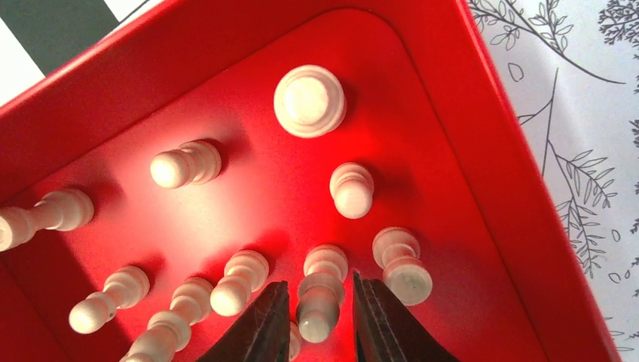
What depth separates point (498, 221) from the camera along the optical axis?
0.103 m

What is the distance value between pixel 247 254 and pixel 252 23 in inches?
3.12

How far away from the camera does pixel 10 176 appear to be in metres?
0.105

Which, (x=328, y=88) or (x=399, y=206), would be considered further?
(x=399, y=206)

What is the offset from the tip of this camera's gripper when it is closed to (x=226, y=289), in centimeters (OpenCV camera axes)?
(-3.2, 0.0, 0.8)

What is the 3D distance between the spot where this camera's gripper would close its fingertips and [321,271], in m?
0.009

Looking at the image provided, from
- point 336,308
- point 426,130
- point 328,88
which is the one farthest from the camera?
point 426,130

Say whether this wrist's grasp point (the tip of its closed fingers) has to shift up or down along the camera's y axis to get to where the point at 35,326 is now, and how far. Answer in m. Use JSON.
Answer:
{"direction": "down", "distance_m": 0.027}

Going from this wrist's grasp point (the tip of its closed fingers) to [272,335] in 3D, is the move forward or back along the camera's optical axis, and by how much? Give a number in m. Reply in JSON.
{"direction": "back", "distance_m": 0.033}

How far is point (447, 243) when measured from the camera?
0.395 feet

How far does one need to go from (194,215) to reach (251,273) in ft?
0.107

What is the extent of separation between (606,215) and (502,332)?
0.058 metres

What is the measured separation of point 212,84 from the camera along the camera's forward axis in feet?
0.378

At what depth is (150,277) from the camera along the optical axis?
133 mm

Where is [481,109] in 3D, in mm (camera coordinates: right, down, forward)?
(34, -16, 68)

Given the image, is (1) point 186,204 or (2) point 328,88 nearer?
(2) point 328,88

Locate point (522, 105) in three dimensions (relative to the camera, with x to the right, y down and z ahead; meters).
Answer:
(0.070, -0.027, 0.112)

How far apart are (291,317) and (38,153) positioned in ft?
0.330

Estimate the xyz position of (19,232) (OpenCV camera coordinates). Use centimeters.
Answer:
(-9.5, 1.5, 10.1)

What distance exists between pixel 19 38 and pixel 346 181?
0.133 m

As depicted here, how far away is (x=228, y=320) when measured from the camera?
134mm

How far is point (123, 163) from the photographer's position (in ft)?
0.406

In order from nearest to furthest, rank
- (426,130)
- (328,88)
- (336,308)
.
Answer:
(328,88), (336,308), (426,130)

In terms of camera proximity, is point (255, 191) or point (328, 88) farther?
point (255, 191)

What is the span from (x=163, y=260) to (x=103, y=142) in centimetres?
5.1

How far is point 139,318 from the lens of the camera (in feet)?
0.450

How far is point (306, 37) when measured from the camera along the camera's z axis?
110 millimetres
